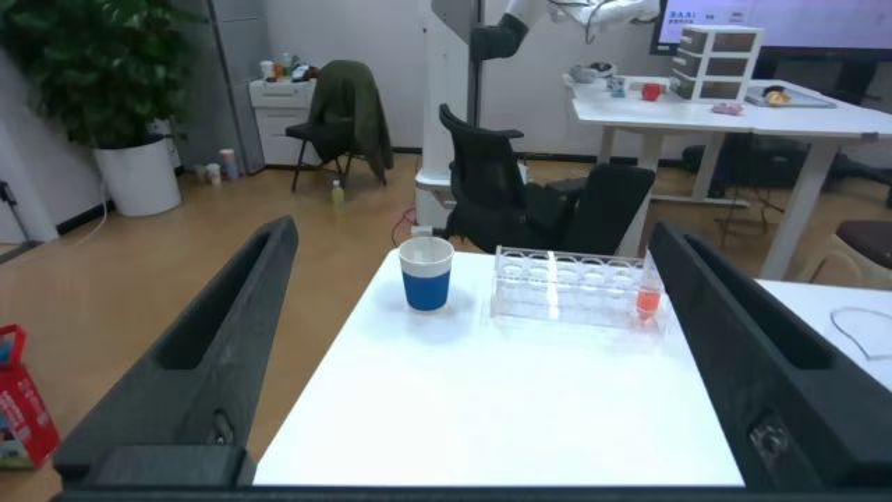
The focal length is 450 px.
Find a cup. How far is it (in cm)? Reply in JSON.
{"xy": [425, 251], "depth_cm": 64.4}
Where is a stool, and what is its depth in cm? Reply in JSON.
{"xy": [859, 244], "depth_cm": 134.1}
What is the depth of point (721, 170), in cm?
283.3
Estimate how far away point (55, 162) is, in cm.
240.3
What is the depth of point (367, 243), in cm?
232.8
